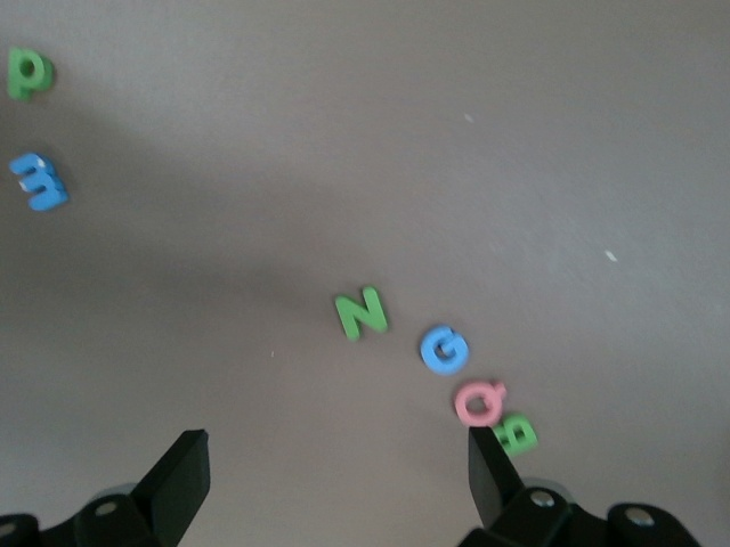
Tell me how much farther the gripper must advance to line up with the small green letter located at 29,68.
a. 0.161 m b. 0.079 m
a.

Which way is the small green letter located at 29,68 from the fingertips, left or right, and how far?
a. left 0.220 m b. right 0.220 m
a.

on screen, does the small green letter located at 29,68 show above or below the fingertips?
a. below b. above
b.

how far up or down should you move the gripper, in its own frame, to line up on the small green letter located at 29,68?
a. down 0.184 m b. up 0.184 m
b.

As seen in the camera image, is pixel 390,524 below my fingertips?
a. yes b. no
a.

